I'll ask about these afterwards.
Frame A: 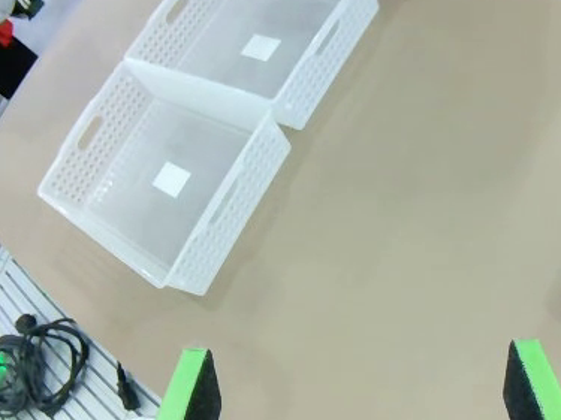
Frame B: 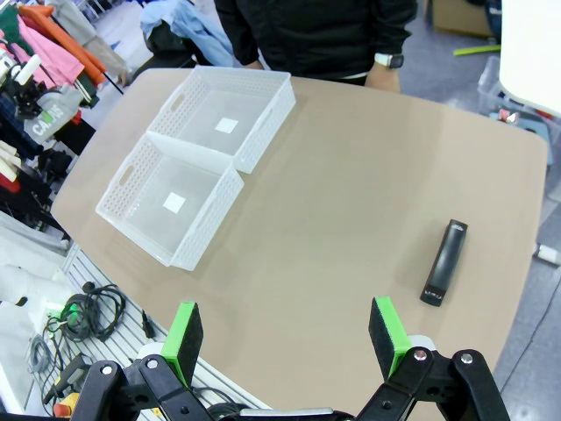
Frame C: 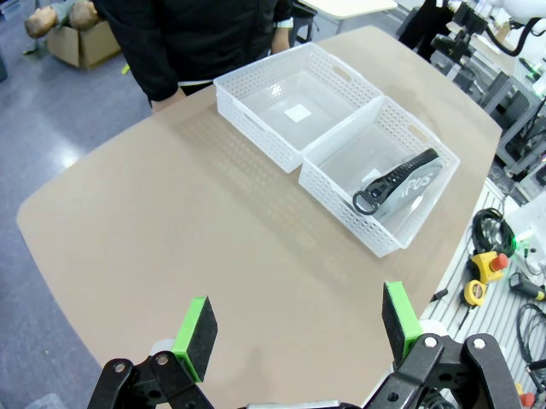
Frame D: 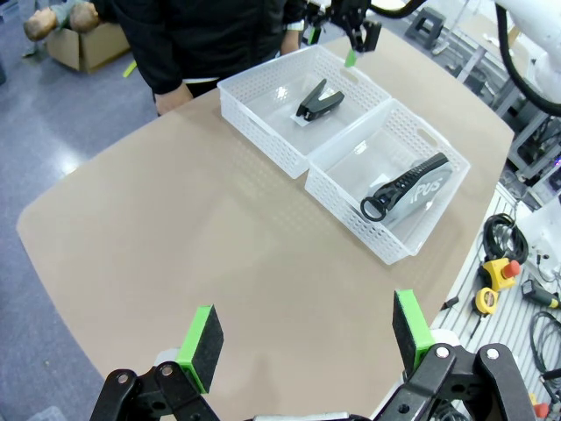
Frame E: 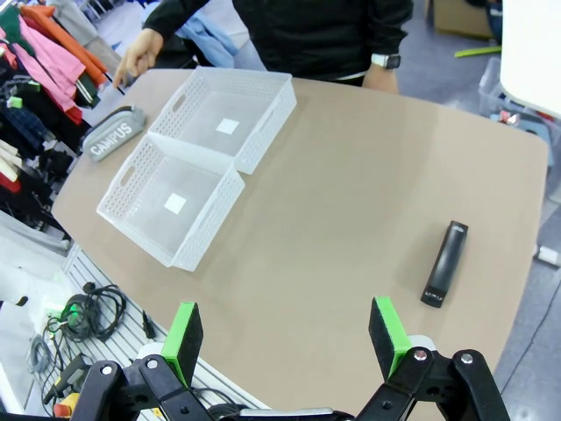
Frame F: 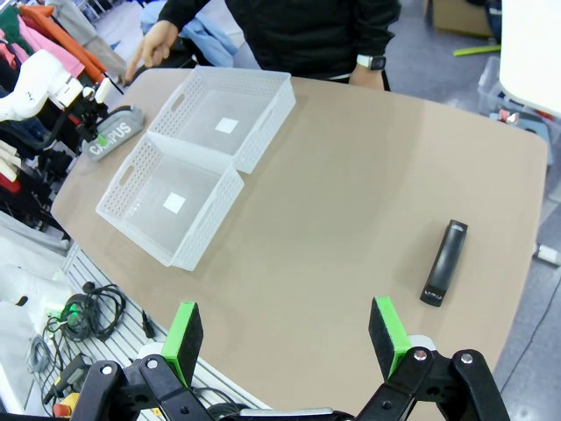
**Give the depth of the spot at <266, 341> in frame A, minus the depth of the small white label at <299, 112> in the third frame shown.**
-3.8 in

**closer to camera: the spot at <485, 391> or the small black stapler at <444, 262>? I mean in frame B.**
The spot at <485, 391>

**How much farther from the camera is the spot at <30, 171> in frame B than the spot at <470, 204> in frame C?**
69.1 in

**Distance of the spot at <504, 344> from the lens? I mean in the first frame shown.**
16.5 in

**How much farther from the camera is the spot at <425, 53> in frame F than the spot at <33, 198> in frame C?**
53.5 in

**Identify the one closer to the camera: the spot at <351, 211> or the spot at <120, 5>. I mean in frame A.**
The spot at <351, 211>

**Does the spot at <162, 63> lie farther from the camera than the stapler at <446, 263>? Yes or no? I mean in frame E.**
Yes

